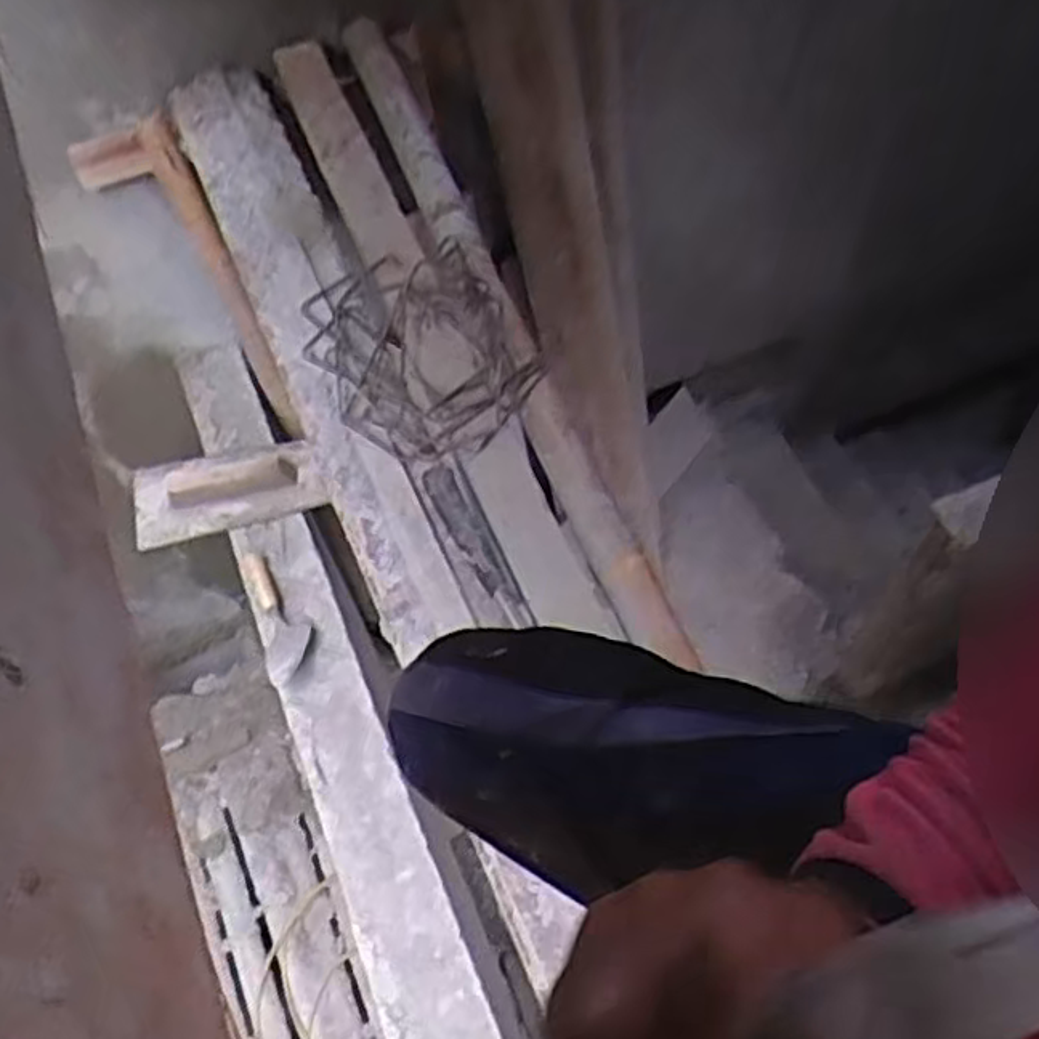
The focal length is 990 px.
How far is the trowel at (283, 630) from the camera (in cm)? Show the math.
Edge pixels: (252, 552), (281, 686)
Real size ~ 22.9 cm
Size in the image = sqrt((281 - 252)**2 + (686 - 552)**2) = 137 px
Distance from the camera = focal length * real size / size in the image = 990 * 22.9 / 137 = 165.5 cm
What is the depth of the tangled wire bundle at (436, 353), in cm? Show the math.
Edge pixels: (356, 267), (482, 449)
Real size ~ 27.2 cm
Size in the image = sqrt((482 - 356)**2 + (449 - 267)**2) = 221 px
Distance from the camera = focal length * real size / size in the image = 990 * 27.2 / 221 = 121.8 cm
